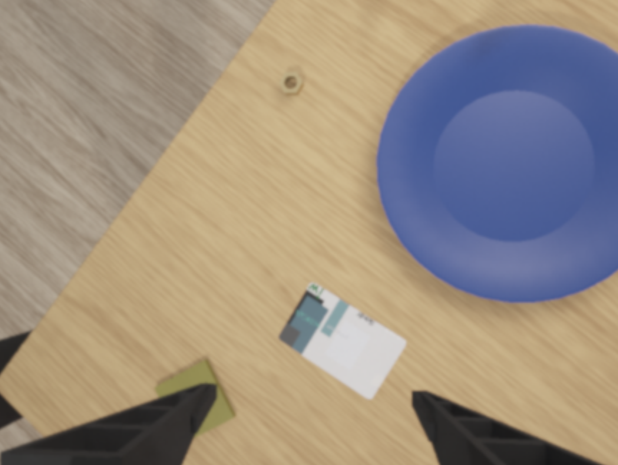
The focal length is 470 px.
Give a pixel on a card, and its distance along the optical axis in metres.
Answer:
(341, 340), 0.363 metres

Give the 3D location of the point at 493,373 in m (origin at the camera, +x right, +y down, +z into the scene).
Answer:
(0.135, 0.103, 0.345)

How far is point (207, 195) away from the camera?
0.38m

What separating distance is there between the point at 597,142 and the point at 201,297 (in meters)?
0.32

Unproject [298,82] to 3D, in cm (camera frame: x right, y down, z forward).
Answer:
(-0.8, -11.6, 35.8)

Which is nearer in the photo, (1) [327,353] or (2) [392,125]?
(2) [392,125]

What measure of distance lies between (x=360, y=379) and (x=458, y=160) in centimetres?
18.1

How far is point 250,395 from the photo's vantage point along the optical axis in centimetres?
37.7

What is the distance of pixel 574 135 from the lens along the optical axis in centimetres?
33.0

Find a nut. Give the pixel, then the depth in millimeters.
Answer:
(286, 79), 362 millimeters

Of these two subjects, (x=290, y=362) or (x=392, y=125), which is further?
(x=290, y=362)

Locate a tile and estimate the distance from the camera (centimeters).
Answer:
(195, 376), 37.9 centimeters

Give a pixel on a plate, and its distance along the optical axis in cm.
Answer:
(525, 164), 33.5 cm

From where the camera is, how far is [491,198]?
1.115 ft

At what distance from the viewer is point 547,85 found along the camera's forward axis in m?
0.33

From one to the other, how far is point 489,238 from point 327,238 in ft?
0.39

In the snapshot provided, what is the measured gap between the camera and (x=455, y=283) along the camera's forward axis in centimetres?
33.0

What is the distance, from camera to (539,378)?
1.115 feet

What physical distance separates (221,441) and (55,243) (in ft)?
3.74

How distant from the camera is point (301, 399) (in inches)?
14.57
